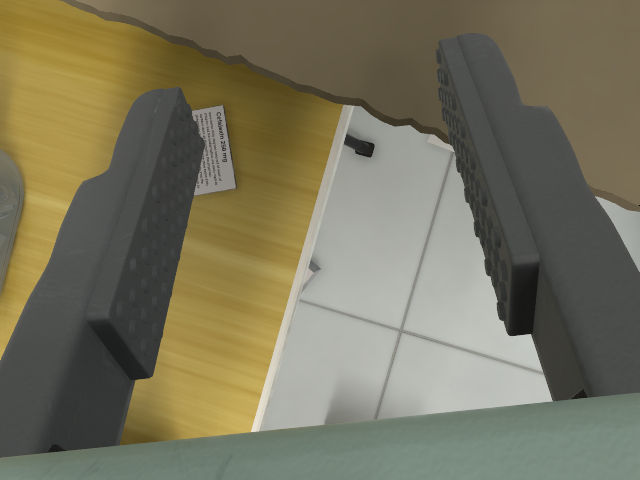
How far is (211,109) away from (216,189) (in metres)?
0.044

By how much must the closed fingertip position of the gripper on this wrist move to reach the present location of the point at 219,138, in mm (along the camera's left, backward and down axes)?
(54, -197, -20)

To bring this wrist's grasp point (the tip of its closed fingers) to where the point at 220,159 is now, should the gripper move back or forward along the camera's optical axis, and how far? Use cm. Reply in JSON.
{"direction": "forward", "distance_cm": 19.7}

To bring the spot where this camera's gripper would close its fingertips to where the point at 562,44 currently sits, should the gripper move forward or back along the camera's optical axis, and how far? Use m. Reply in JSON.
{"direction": "forward", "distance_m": 0.027}

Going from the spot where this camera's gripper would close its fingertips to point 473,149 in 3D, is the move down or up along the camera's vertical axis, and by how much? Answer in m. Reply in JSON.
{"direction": "down", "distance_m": 0.023}

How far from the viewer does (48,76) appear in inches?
13.41

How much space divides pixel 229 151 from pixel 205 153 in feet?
0.045

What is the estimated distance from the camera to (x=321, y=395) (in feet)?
3.375

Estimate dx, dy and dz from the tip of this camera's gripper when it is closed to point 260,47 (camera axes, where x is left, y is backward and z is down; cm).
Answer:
(1.4, -2.8, -1.5)

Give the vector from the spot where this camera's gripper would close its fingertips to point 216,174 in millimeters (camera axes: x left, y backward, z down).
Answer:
(56, -197, 0)

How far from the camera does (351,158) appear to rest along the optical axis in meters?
1.021

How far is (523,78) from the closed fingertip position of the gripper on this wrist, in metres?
0.060

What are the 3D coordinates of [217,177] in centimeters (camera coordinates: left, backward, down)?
(5.7, -32.7, -3.5)

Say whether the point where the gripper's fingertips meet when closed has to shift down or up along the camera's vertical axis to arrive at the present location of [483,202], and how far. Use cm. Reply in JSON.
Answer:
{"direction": "down", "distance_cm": 3.1}

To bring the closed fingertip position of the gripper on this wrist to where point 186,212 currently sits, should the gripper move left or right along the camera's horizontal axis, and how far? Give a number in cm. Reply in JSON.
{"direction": "left", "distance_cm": 2.4}

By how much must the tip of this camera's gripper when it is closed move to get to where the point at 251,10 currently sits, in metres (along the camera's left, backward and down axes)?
(0.017, -0.031, -0.026)

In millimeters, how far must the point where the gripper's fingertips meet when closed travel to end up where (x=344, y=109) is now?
195

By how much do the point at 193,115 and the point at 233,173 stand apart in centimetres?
4.0

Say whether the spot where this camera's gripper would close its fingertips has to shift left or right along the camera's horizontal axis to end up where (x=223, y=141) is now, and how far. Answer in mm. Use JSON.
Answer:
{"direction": "left", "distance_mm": 52}

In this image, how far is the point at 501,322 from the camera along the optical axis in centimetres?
99.4
